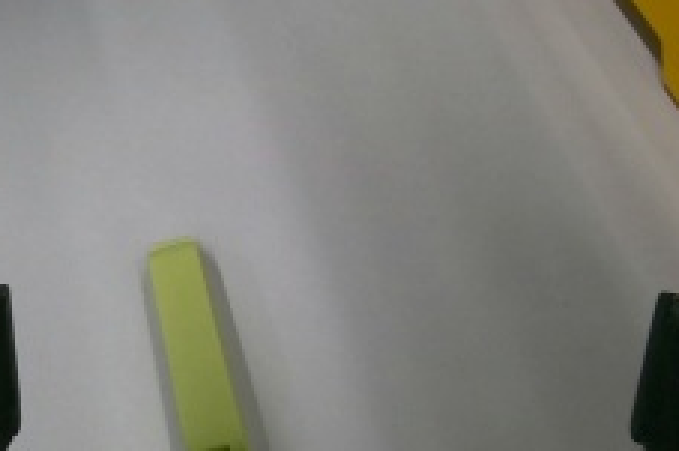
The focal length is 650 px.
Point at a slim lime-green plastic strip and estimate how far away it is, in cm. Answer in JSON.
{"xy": [213, 431], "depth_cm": 14.3}
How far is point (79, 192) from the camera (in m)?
0.182
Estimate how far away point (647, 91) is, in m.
0.188
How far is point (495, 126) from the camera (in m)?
0.185
